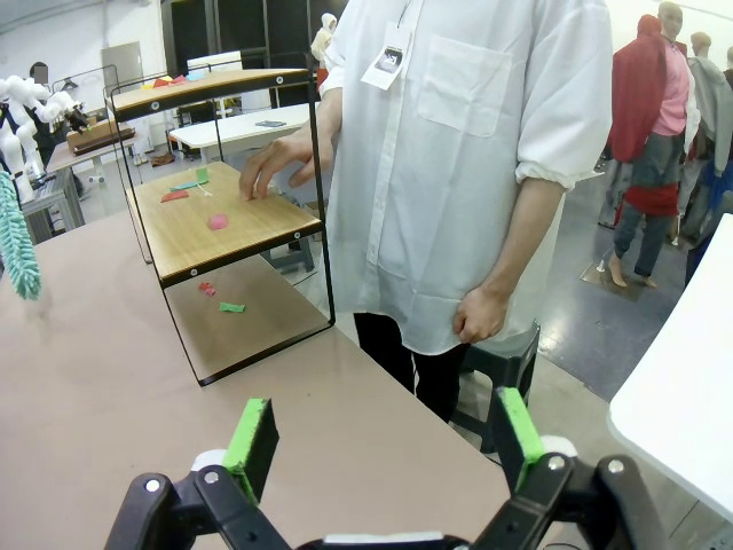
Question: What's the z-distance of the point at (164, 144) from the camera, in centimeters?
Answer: Its depth is about 544.3 centimeters.

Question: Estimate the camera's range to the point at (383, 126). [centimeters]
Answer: 56.8 centimeters from the camera.

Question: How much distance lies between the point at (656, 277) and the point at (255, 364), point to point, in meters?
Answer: Just about 2.446 meters.

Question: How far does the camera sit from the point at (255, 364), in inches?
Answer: 20.7 inches from the camera.

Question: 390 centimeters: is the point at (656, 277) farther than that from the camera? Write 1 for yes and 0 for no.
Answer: 0

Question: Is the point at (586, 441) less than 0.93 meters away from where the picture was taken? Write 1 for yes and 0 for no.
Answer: 0

